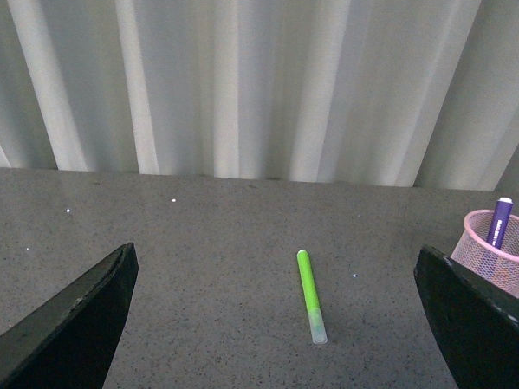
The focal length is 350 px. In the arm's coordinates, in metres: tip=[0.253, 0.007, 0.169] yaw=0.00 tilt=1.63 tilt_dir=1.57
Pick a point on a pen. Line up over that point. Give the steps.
Pen: at (500, 221)
Where the gripper would land: below the image
Offset right in the image ≈ 0.302 m
Offset up in the image ≈ 0.260 m
Image right, in the arm's axes = (cos(yaw), sin(yaw)) = (cos(0.00), sin(0.00)) = (1.000, 0.000)
Image up, in the arm's axes = (-sin(yaw), cos(yaw)) = (0.000, 1.000)
Move = offset right · image right + offset up · image up = 0.302 · (1.000, 0.000) + 0.260 · (0.000, 1.000) = (0.302, 0.260) m
New position = tip + move = (0.253, 0.007) + (0.302, 0.260) = (0.555, 0.267) m
Distance to move = √(0.302² + 0.260²) = 0.399 m
Lined up already (within 0.02 m)? 0.399 ≥ 0.02, so no
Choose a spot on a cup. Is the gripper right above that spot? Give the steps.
Cup: at (490, 251)
Where the gripper would land: below the image
Offset right in the image ≈ 0.256 m
Offset up in the image ≈ 0.205 m
Image right, in the arm's axes = (cos(yaw), sin(yaw)) = (cos(0.00), sin(0.00)) = (1.000, 0.000)
Image up, in the arm's axes = (-sin(yaw), cos(yaw)) = (0.000, 1.000)
Move = offset right · image right + offset up · image up = 0.256 · (1.000, 0.000) + 0.205 · (0.000, 1.000) = (0.256, 0.205) m
New position = tip + move = (0.253, 0.007) + (0.256, 0.205) = (0.509, 0.212) m
Distance to move = √(0.256² + 0.205²) = 0.328 m
Lined up (within 0.02 m)? 0.328 ≥ 0.02, so no
